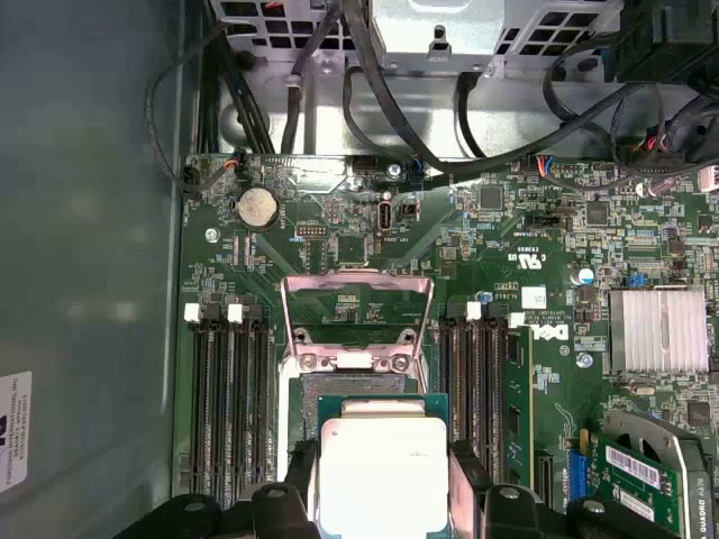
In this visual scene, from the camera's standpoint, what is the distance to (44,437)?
31.9cm

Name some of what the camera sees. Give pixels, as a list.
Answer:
- green motherboard [528,240]
- round coin battery [256,207]
- green expansion card [657,460]
- silver finned heatsink [660,328]

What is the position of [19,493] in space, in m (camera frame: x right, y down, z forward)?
(-0.240, 0.156, 0.314)

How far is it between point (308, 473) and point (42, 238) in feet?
0.975

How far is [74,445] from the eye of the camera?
0.326m

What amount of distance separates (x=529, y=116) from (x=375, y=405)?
1.162 ft

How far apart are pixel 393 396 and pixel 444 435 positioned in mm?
22

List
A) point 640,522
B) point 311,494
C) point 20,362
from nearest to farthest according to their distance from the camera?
1. point 640,522
2. point 311,494
3. point 20,362

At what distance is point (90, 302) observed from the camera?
336 mm

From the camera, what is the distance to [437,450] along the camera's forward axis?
147 mm

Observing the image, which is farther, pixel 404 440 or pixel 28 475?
pixel 28 475

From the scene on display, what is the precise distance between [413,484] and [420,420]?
0.021 m

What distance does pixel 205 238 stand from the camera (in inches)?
15.26

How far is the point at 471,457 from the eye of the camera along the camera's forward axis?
5.36 inches

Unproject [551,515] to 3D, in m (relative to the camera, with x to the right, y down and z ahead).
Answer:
(0.046, 0.057, 0.104)

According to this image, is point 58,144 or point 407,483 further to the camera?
point 58,144

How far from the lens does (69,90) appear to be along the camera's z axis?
0.325 m

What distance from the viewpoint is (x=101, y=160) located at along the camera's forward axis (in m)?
0.341
